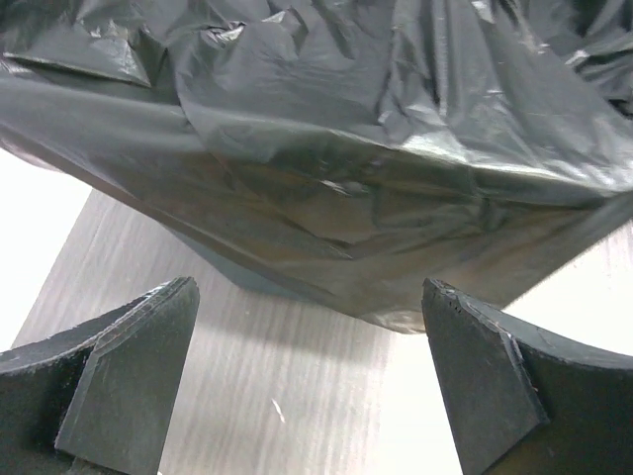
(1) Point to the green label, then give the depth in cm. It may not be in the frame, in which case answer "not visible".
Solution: not visible
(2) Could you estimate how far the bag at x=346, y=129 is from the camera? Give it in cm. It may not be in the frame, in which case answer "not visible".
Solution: 12.4 centimeters
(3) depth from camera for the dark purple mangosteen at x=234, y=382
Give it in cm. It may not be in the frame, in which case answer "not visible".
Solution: not visible
